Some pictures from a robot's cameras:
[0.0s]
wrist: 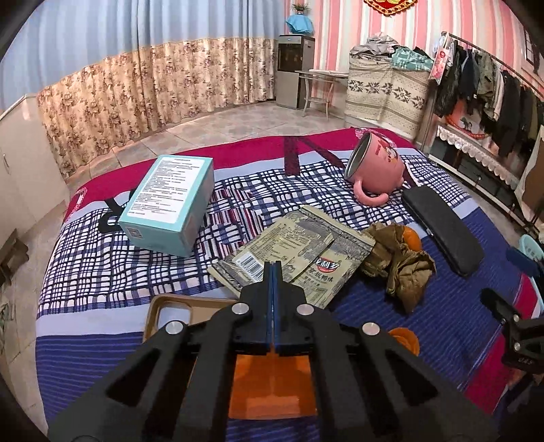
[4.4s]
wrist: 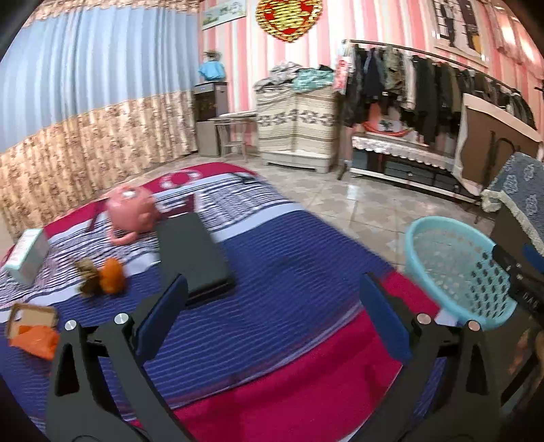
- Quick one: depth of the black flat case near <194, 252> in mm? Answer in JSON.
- {"answer_mm": 232}
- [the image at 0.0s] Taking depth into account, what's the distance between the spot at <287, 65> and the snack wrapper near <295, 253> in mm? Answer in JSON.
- {"answer_mm": 2768}
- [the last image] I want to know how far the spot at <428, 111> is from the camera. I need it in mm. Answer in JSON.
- {"answer_mm": 1167}
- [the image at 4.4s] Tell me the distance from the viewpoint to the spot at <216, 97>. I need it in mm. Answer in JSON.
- {"answer_mm": 2297}
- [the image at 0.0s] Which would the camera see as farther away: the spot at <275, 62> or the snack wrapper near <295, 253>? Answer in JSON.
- {"answer": "spot at <275, 62>"}
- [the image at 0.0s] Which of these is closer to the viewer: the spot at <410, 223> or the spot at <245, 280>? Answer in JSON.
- {"answer": "spot at <245, 280>"}
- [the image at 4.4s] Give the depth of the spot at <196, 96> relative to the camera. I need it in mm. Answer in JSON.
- {"answer_mm": 2347}
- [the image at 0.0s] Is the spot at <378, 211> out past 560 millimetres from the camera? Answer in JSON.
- {"answer": false}
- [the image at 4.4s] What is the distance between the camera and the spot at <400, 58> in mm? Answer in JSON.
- {"answer_mm": 1120}
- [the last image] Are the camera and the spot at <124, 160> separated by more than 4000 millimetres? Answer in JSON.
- {"answer": false}
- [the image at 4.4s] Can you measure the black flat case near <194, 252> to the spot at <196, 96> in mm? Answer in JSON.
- {"answer_mm": 2834}
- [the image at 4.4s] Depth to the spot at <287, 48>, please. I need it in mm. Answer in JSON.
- {"answer_mm": 1837}
